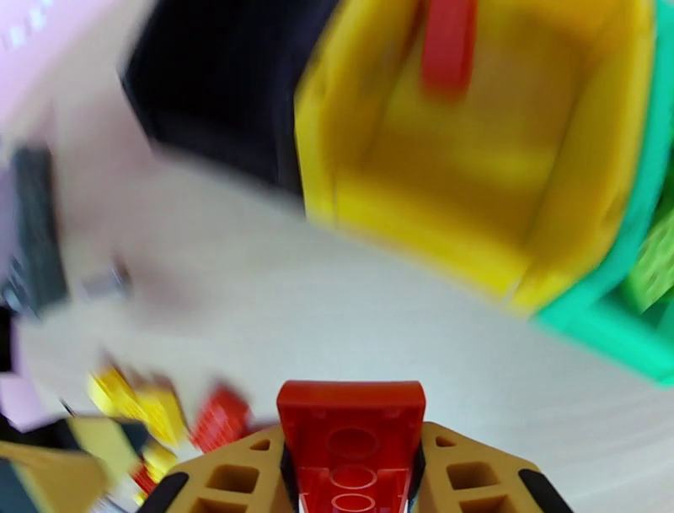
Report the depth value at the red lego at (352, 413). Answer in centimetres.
~7.0 cm
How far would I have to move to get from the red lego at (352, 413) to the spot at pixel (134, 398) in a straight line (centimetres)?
~29.2 cm
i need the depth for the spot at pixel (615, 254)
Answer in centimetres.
~9.6 cm
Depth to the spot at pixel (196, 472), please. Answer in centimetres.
~6.1 cm
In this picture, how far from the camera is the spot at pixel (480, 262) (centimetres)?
~14.6 cm
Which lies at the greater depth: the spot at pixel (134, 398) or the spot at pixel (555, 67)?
the spot at pixel (134, 398)
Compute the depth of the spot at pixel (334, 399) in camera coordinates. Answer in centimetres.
~7.1 cm
